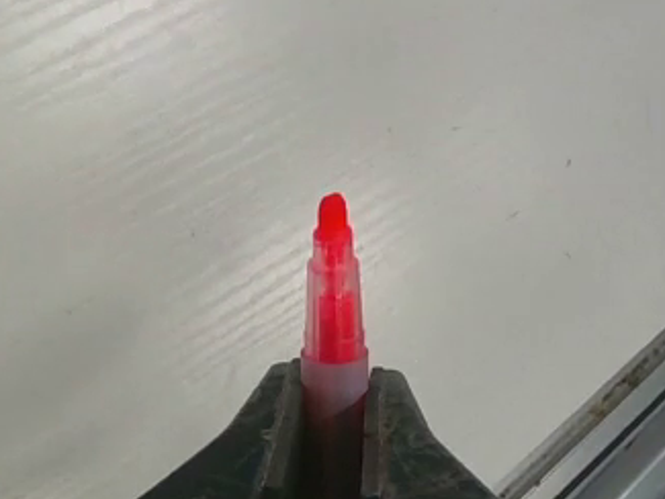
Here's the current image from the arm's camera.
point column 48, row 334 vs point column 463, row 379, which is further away Point column 463, row 379.
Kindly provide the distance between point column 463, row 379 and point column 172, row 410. ~3.8 inches.
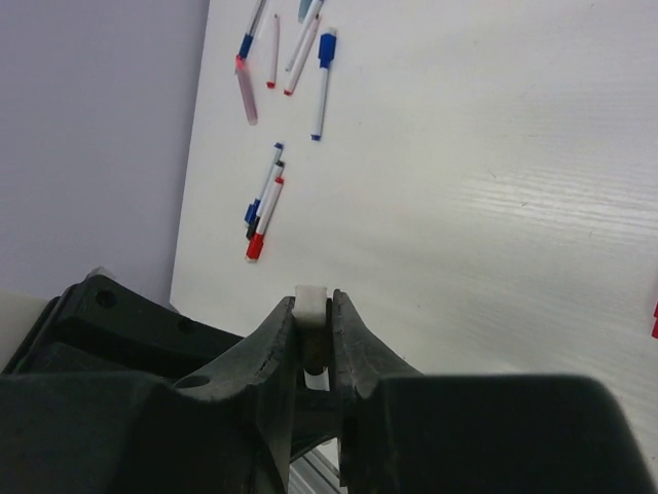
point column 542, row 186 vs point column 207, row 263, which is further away Point column 207, row 263.
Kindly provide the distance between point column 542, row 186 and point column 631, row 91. ~2.5 inches.
